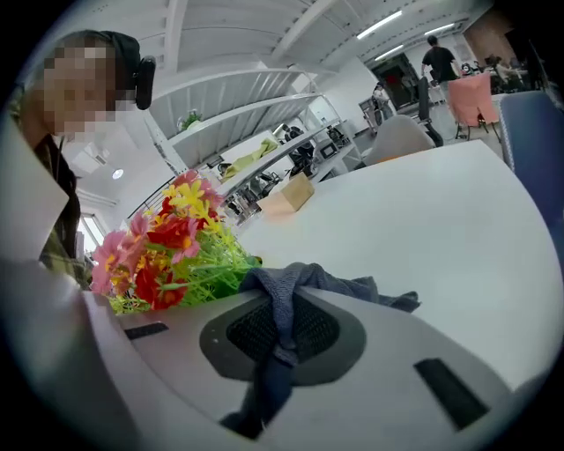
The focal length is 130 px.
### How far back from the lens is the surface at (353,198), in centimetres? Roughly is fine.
28 cm

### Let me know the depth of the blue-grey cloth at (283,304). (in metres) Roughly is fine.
0.09 m

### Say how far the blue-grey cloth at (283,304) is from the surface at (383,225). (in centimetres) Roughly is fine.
18 cm

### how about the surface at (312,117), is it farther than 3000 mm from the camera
No

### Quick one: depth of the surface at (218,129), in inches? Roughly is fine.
34 in

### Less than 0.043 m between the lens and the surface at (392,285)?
No

